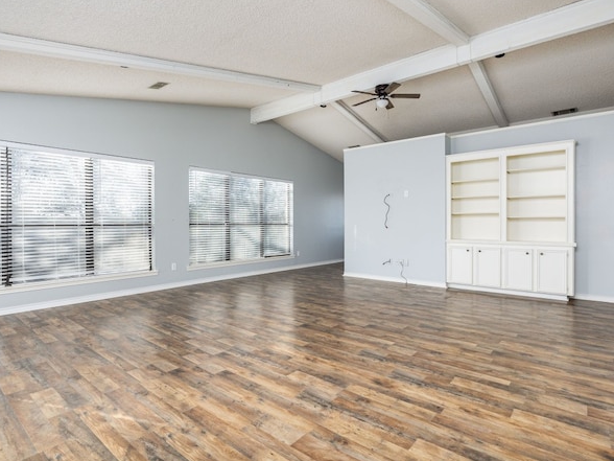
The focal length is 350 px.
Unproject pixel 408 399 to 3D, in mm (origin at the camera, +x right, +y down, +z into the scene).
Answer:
(647, 1071, 2245)

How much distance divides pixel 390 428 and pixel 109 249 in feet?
16.6

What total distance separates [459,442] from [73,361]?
2919 mm

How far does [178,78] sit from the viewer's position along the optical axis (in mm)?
4735

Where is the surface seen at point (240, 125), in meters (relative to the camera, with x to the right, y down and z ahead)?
(-1.37, -2.17, 7.32)

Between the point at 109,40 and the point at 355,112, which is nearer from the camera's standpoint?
the point at 109,40

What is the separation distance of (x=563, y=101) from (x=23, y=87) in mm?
7988

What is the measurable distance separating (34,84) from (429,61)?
5.04 metres

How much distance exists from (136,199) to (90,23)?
3.10 m

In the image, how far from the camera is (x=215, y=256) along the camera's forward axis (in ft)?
22.9

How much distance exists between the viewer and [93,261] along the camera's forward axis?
535 centimetres

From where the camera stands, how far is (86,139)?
5.15 meters

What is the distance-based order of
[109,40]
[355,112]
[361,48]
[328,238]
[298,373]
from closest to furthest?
[298,373] → [109,40] → [361,48] → [355,112] → [328,238]

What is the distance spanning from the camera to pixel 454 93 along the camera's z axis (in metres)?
6.01

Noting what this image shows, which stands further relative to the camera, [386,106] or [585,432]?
[386,106]

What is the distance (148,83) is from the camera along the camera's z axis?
4791 mm

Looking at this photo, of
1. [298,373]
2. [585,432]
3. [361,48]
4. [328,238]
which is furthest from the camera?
[328,238]

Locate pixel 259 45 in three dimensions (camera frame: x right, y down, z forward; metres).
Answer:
(-0.55, -2.16, 4.10)

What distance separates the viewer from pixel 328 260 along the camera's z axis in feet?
31.3

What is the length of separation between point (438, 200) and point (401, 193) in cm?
71

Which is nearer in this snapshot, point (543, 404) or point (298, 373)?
point (543, 404)

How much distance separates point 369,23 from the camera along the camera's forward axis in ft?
12.7

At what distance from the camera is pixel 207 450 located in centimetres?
179
